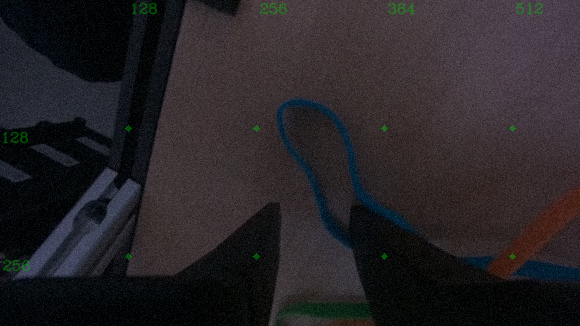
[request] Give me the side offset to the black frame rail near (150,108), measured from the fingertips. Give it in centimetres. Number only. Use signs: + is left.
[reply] 6.5
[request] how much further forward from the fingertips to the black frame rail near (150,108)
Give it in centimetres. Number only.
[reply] 1.6
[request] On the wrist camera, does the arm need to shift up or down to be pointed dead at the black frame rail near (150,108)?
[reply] up
